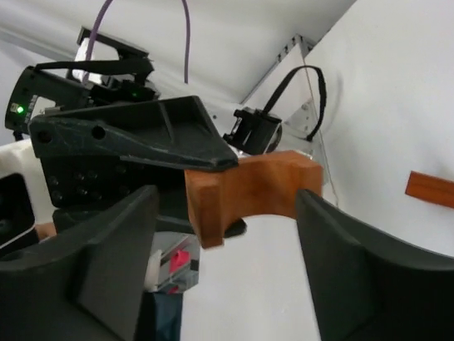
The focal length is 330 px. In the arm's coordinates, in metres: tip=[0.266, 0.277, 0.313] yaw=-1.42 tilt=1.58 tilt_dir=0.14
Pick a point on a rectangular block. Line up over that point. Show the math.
Rectangular block: pixel (426, 188)
Where the gripper would land: (224, 194)
Error right in the image ≈ -0.042 m, ignoring height (the point only appears right of the landing spot because of the viewpoint)
Error up in the image ≈ 0.131 m
Image right, in the arm's axes = (cos(yaw), sin(yaw)) = (cos(-1.42), sin(-1.42)) = (0.150, -0.989)
Image up, in the arm's axes = (-sin(yaw), cos(yaw)) = (0.989, 0.150)
Move = error right * image right + error up * image up = -0.042 * (0.150, -0.989) + 0.131 * (0.989, 0.150) = (0.123, 0.061) m
New position = tip + move = (0.266, 0.277) + (0.123, 0.061) = (0.389, 0.338) m
Length of the move = sqrt(0.123^2 + 0.061^2) = 0.137 m
Already lined up (within 0.02 m)? 0.137 >= 0.02, so no
